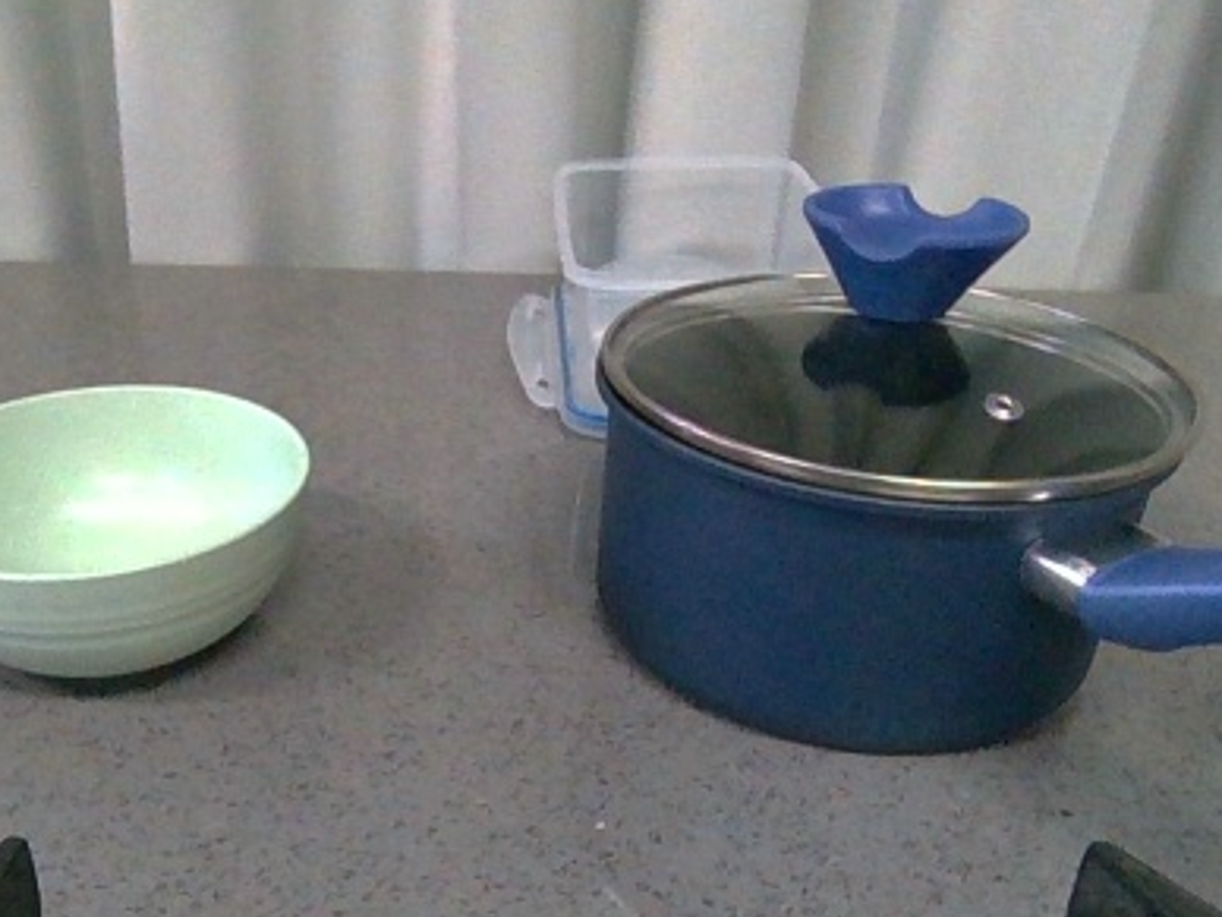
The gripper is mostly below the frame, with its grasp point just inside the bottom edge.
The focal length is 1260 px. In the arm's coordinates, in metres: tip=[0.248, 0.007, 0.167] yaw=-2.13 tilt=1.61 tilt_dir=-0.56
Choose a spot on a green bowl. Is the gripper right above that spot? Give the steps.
Green bowl: pixel (89, 518)
Where the gripper would land: below the image
Error right in the image ≈ -0.133 m
Error up in the image ≈ 0.332 m
Image right, in the arm's axes = (cos(yaw), sin(yaw)) = (cos(-2.13), sin(-2.13)) = (-0.531, -0.848)
Image up, in the arm's axes = (-sin(yaw), cos(yaw)) = (0.848, -0.531)
Move = error right × image right + error up × image up = -0.133 × (-0.531, -0.848) + 0.332 × (0.848, -0.531) = (0.352, -0.064) m
Target = tip + move = (0.248, 0.007) + (0.352, -0.064) = (0.600, -0.057) m
Length of the move = √(0.352² + (-0.064)²) = 0.358 m
Lined up (within 0.02 m)? 0.358 ≥ 0.02, so no
